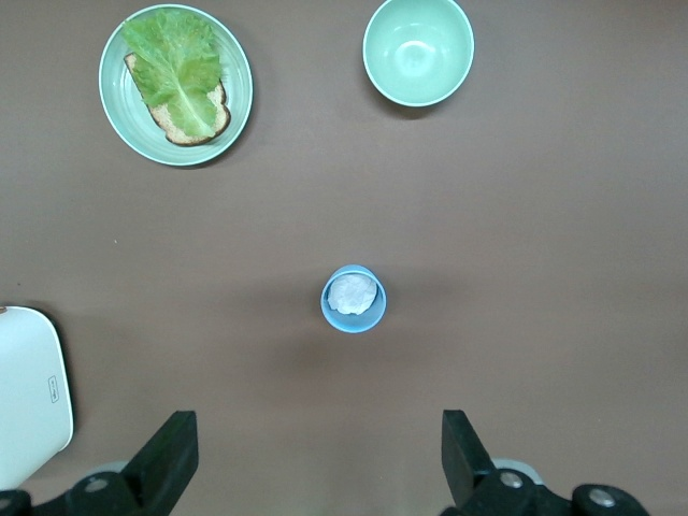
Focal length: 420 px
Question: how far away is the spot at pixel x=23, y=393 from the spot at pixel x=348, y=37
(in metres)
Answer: 0.632 m

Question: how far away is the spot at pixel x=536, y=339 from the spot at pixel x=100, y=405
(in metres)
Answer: 0.675 m

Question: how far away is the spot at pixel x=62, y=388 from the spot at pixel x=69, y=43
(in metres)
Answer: 0.485 m

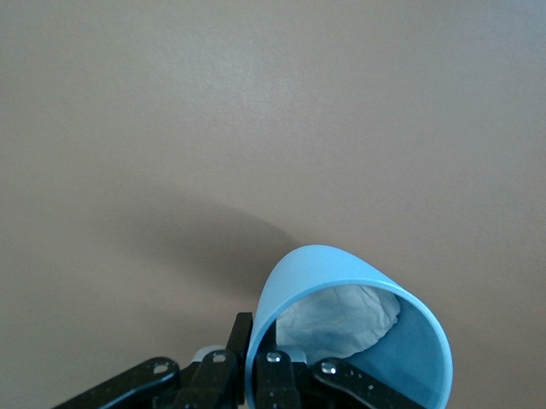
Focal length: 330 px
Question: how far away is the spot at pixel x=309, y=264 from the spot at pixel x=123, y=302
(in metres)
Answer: 0.167 m

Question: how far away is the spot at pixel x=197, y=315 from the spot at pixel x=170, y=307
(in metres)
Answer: 0.022 m

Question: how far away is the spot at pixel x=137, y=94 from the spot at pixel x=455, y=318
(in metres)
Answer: 0.298 m

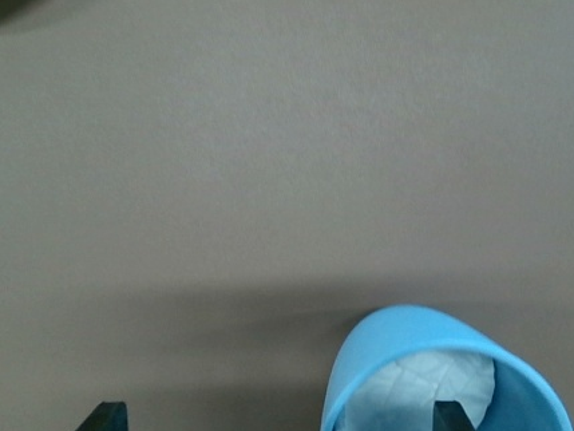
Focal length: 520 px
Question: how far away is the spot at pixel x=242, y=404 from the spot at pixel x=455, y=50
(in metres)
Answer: 0.203 m

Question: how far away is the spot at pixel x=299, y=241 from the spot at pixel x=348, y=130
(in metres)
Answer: 0.059 m

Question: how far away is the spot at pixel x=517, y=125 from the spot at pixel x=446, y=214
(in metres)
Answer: 0.055 m

